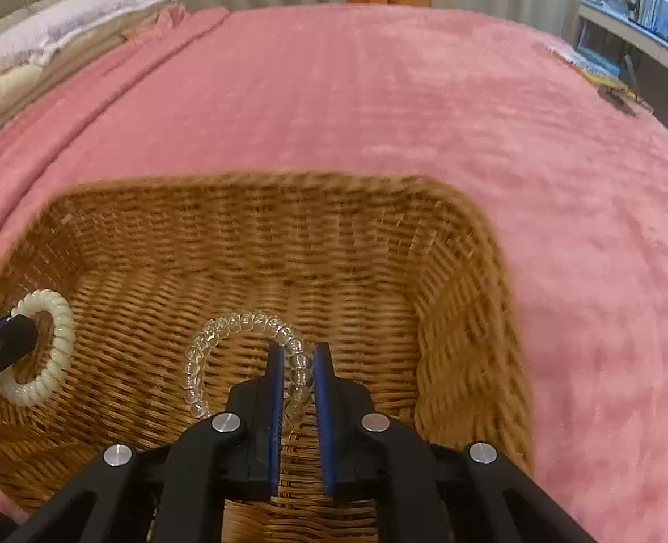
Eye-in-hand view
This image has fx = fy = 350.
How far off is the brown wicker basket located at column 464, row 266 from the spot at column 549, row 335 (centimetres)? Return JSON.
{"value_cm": 8.5}

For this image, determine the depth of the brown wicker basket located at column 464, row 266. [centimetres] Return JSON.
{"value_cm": 15.2}

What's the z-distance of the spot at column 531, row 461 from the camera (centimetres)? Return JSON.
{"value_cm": 8.6}

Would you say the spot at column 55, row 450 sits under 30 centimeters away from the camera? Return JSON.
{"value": true}

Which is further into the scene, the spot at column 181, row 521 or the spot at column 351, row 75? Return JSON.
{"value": "spot at column 351, row 75"}

